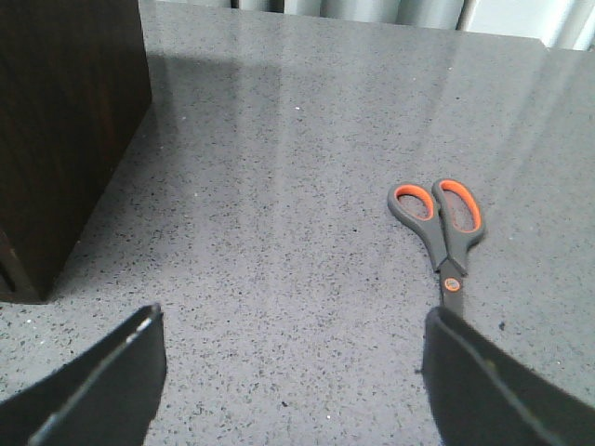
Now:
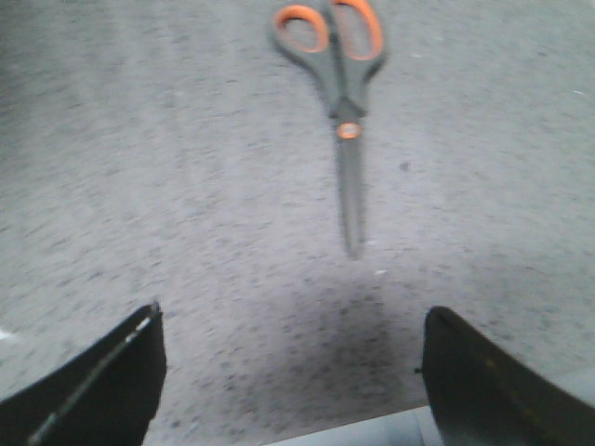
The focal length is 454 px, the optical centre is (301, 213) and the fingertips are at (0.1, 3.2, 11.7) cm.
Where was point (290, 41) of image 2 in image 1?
[404, 210]
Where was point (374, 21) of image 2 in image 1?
[474, 207]
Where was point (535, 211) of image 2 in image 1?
out of view
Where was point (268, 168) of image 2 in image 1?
[379, 301]
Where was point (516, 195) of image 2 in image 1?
out of view
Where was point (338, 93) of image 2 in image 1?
[443, 254]
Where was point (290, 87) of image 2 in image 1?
[402, 243]
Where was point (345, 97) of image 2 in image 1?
[449, 258]
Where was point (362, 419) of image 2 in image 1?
out of view
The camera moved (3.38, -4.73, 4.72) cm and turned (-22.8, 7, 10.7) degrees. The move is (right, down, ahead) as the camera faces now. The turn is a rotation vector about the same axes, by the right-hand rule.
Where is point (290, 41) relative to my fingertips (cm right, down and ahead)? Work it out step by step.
In image 1: (404, 210)
Lens distortion: small
Corrected for the turn = (404, 210) rotated by (22.8, -7, -10.7) degrees = (333, 6)
Shift in x = 333 - 290 = 43 px
Pixels from centre = 333 - 301 = 32 px
Depth = (focal length * move right - pixels from centre * move ahead) / shift = (454 * 3.38 - 32 * 4.72) / 43 = (1534.52 - 151.04) / 43 = 1383.48 / 43 = 32.2 cm
Right of the camera = (x - centre x) * depth / focal length = (290 - 301) * 32.2 / 454 = -0.8 cm
Down from the camera = (y - centre y) * depth / focal length = (41 - 213) * 32.2 / 454 = -12.2 cm
Offset = (right, down, depth) - fingertips = (-0.8, -12.2, 32.2) - (0.1, 3.2, 11.7) = (-0.9, -15.4, 20.5) cm
Is that point where the fingertips would close? no
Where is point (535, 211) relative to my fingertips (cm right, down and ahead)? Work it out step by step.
In image 1: out of view, so can't triangulate
Depth ~ 28.5 cm
Right of the camera = (x - centre x) * depth / focal length = (535 - 301) * 28.5 / 454 = 14.7 cm
Down from the camera = (y - centre y) * depth / focal length = (211 - 213) * 28.5 / 454 = -0.1 cm
Offset = (right, down, depth) - fingertips = (14.7, -0.1, 28.5) - (0.1, 3.2, 11.7) = (14.6, -3.3, 16.8) cm
Is that point where the fingertips would close? no
